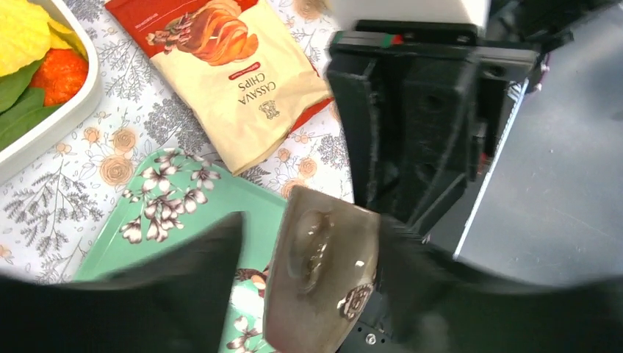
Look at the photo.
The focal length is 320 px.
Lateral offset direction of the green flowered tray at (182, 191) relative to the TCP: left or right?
left
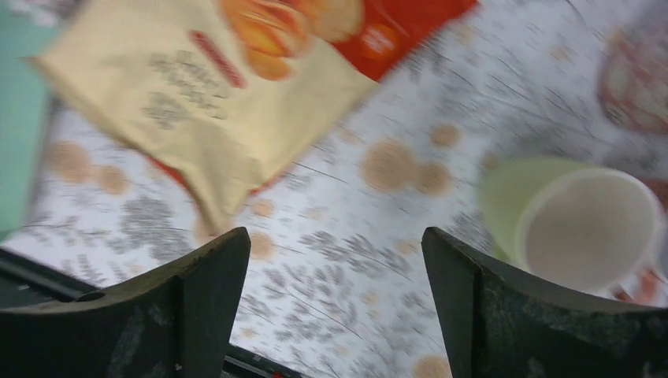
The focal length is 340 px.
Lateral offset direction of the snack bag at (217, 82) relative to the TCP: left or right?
left
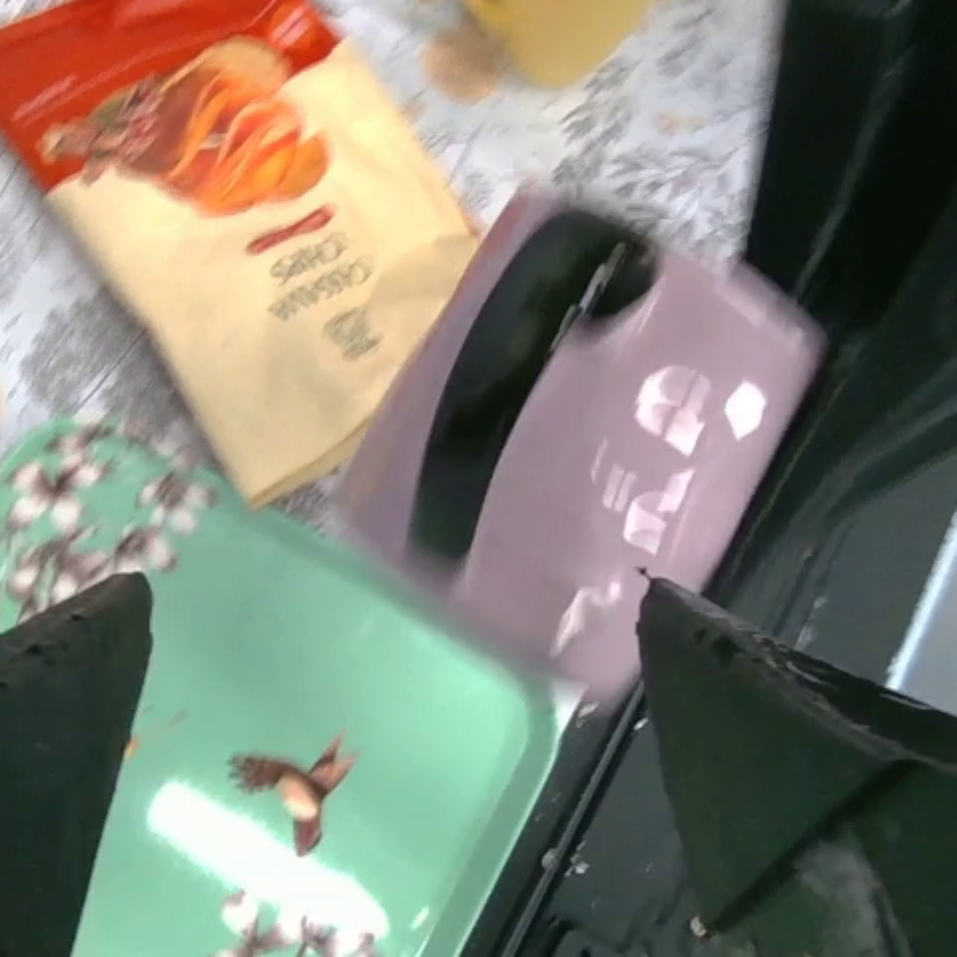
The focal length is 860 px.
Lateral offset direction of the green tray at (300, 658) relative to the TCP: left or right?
left
